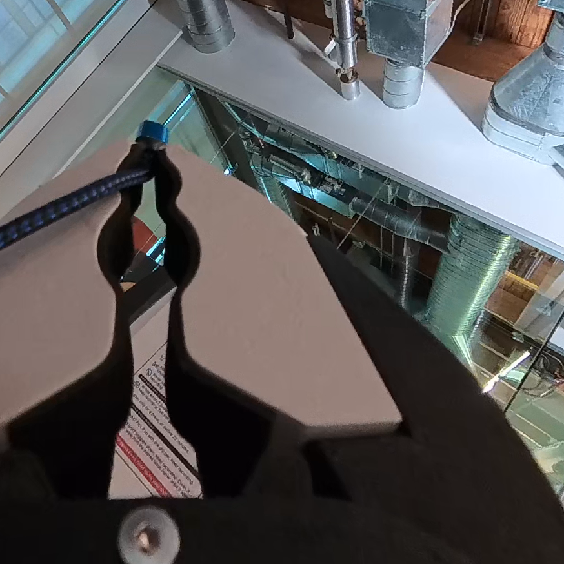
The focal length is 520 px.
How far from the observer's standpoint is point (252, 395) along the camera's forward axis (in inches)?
2.86

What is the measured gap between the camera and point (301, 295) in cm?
8.8

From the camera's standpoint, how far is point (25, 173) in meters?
3.326

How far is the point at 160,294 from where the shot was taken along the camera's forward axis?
612mm

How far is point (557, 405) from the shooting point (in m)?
4.754

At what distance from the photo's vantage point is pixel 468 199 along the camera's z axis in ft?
9.769

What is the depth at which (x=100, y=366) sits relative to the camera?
7.1 centimetres

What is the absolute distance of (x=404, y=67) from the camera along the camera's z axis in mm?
2826

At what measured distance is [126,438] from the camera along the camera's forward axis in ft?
1.726
